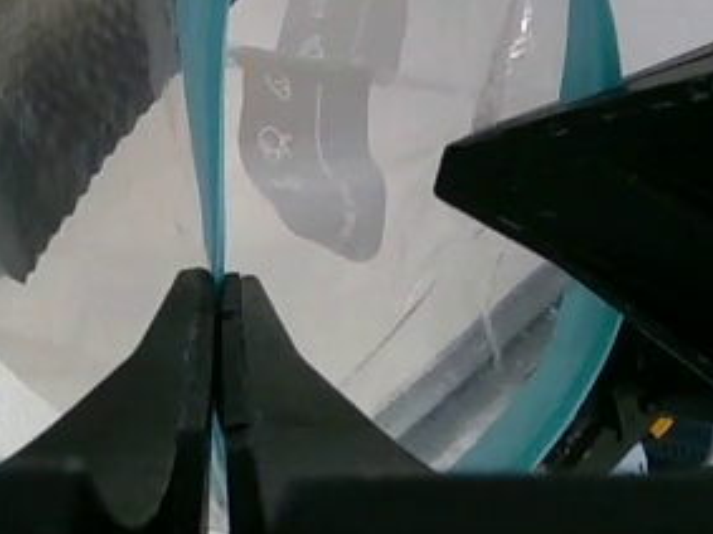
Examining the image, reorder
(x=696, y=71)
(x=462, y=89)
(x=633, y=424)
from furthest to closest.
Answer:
(x=633, y=424), (x=462, y=89), (x=696, y=71)

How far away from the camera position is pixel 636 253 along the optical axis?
181mm

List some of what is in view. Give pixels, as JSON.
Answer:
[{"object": "grey fish", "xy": [71, 94]}, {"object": "zipper", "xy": [210, 8]}]

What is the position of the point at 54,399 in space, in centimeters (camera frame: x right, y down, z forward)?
(-10.8, 4.7, 34.6)

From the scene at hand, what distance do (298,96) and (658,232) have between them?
24.2 cm

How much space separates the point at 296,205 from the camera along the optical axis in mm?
405

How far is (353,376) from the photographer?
440 millimetres

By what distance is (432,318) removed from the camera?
1.539ft

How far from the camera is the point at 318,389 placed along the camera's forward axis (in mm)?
98

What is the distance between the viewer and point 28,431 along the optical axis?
341mm

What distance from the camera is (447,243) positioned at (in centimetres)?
47.0

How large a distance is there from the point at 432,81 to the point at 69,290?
0.194 metres

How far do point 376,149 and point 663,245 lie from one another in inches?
10.37

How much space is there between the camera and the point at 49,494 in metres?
0.033

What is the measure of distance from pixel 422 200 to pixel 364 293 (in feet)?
0.171

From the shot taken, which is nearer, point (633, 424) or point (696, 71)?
point (696, 71)

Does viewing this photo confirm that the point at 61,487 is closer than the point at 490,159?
Yes

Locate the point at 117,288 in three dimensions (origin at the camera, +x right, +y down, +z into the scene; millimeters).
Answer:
(-87, 8, 352)
